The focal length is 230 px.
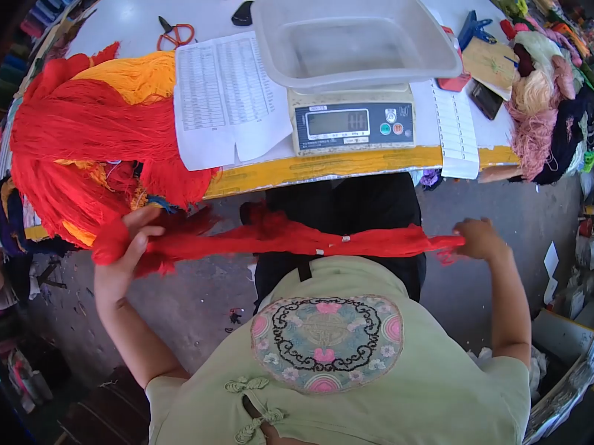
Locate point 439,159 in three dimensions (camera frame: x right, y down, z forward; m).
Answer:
(0.257, -0.113, 0.349)

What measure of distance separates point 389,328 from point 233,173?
1.049 ft

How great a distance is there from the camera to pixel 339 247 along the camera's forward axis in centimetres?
46.7

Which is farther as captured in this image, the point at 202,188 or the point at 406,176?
the point at 406,176

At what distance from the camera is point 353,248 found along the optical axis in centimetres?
46.3

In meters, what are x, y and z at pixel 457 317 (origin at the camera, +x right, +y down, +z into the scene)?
(0.875, 0.537, 0.964)

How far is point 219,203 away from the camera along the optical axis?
99.3 cm

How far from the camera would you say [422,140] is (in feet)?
1.139

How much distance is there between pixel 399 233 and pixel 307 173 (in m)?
0.248

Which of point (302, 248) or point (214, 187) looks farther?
point (302, 248)

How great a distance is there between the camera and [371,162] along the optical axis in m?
0.357

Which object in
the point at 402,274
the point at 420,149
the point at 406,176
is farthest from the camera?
the point at 406,176

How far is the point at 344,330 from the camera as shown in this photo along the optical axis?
19.5cm

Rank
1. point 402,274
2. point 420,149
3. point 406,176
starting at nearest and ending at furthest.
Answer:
point 420,149 → point 402,274 → point 406,176

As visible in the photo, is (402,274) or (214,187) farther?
(402,274)

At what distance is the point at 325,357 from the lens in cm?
18.3

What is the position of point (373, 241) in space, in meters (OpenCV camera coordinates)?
(0.158, 0.040, 0.459)

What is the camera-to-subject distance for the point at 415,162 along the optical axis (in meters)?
0.352

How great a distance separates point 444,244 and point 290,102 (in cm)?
44.1

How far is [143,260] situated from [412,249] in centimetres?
59.0

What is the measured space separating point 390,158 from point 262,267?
33.6 centimetres

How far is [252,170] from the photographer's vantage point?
365mm

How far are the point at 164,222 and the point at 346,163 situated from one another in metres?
0.410
